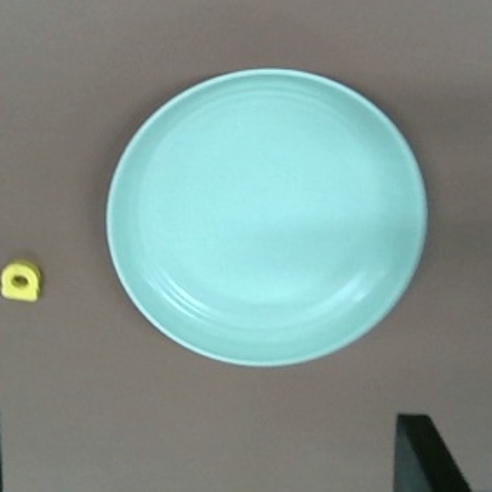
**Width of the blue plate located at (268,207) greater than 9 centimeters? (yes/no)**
yes

